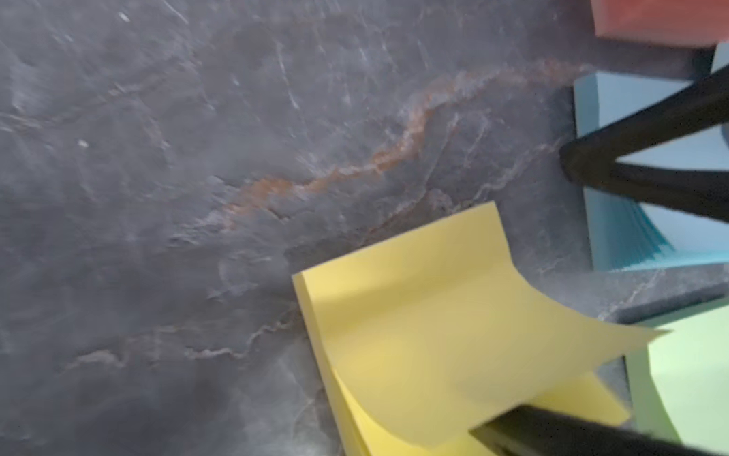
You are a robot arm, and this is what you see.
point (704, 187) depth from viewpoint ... 147 mm
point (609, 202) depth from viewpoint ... 196 mm
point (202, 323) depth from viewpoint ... 130 mm
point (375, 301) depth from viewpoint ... 145 mm
